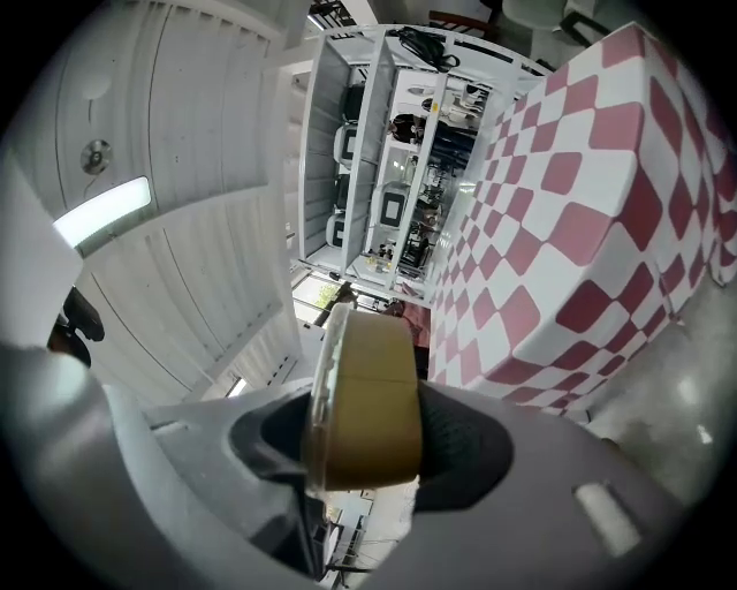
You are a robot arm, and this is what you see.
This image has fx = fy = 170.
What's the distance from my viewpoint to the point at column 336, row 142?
The camera is 116.2cm from the point at column 336, row 142.
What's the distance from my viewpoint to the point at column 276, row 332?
The camera is 376.3cm from the point at column 276, row 332.
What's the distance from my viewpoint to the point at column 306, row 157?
The camera is 117.6cm from the point at column 306, row 157.
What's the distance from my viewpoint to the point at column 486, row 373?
The camera is 25.6cm from the point at column 486, row 373.
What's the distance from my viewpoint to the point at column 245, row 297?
The camera is 250.9cm from the point at column 245, row 297.
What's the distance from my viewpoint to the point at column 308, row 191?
The camera is 139.9cm from the point at column 308, row 191.
